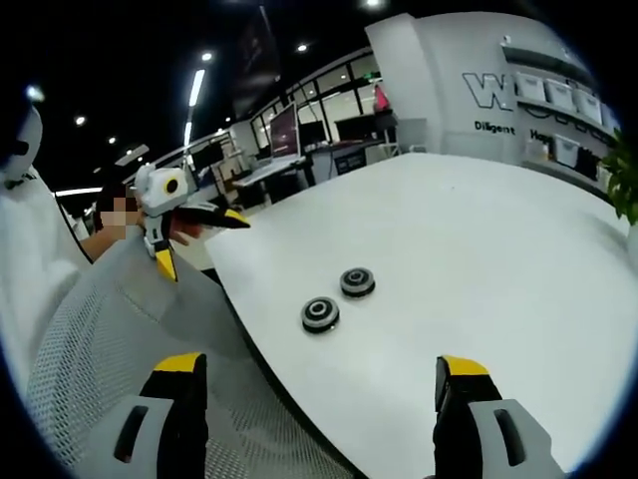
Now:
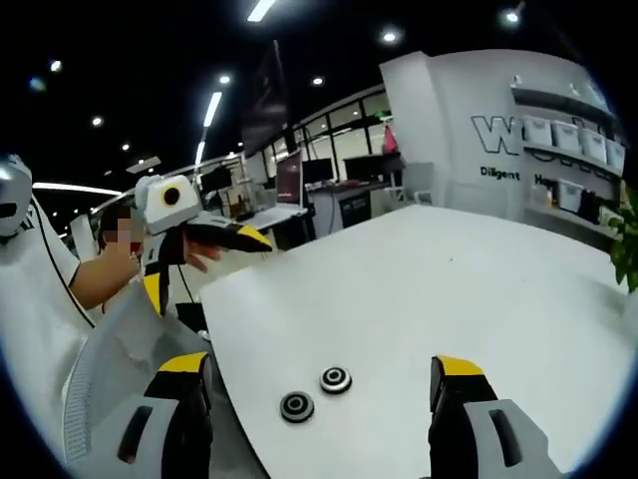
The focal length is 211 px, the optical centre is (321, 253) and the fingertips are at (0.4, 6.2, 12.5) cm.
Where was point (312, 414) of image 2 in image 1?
[337, 320]
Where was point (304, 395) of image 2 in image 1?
[327, 299]
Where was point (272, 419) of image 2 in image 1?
[293, 335]
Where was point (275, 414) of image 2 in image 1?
[296, 327]
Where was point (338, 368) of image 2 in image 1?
[359, 270]
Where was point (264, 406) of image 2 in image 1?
[283, 323]
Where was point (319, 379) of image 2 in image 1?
[340, 283]
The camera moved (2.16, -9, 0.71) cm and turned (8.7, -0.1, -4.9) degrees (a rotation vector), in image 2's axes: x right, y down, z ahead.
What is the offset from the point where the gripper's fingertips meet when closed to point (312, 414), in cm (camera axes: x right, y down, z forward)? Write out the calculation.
Same point in image 1: (337, 320)
Lens distortion: too large to triangulate
Depth: about 20.9 cm
Right of the camera: about -1.1 cm
Down from the camera: about 20.3 cm
Offset = (right, down, depth) - fingertips = (-1.1, 20.3, 20.9) - (0.4, 6.2, 12.5) = (-1.5, 14.1, 8.4) cm
Between the fingers? no
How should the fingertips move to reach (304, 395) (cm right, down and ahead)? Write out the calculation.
Same point in image 1: (327, 299)
Lens distortion: too large to triangulate
Depth: about 22.5 cm
Right of the camera: about -2.2 cm
Down from the camera: about 18.2 cm
Offset = (right, down, depth) - fingertips = (-2.2, 18.2, 22.5) - (0.4, 6.2, 12.5) = (-2.6, 12.0, 10.0) cm
Between the fingers? no
